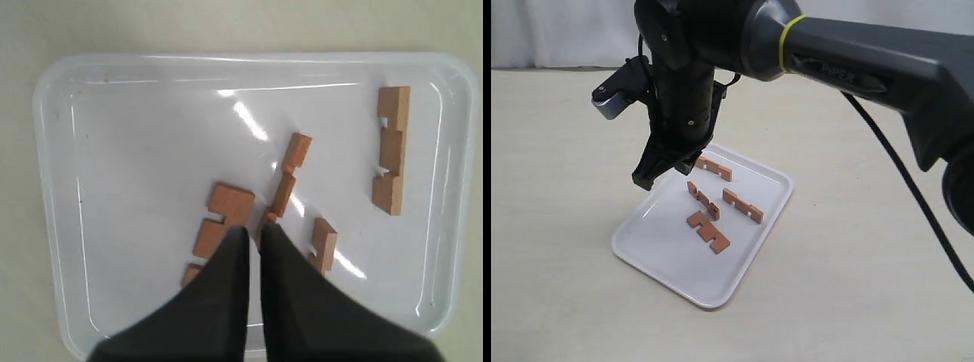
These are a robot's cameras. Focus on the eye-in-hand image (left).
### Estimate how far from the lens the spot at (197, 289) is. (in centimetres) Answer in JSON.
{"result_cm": 7.8}

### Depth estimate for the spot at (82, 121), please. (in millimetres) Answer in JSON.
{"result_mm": 215}

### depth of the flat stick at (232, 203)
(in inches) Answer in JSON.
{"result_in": 9.0}

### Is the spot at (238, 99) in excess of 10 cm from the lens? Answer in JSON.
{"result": true}

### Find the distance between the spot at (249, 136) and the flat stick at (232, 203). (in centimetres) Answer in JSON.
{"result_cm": 4.2}

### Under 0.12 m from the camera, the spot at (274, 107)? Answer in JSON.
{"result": false}

